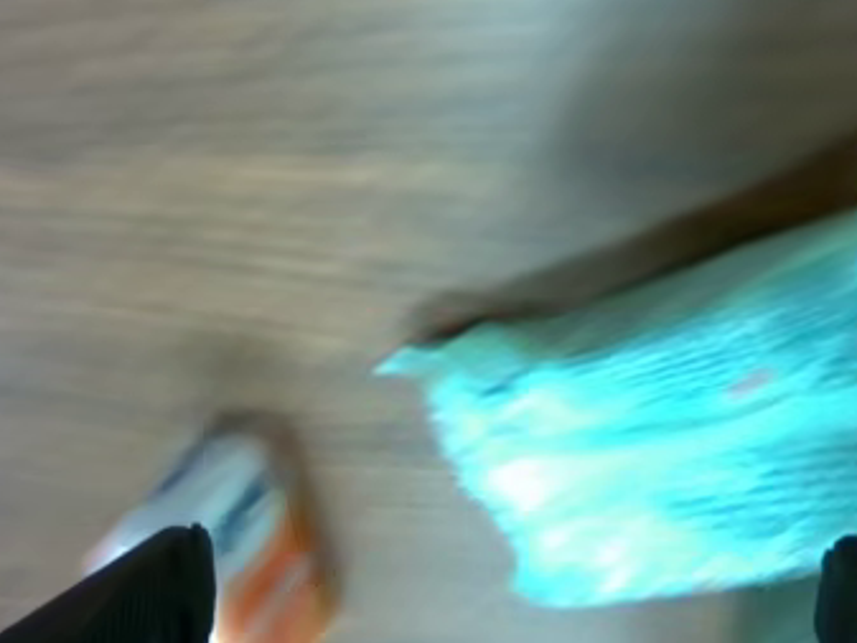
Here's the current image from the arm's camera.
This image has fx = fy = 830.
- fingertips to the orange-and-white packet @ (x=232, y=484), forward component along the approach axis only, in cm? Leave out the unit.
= 11.0
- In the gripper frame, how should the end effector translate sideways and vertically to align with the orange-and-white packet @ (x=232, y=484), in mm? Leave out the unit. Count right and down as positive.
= (-80, 76)
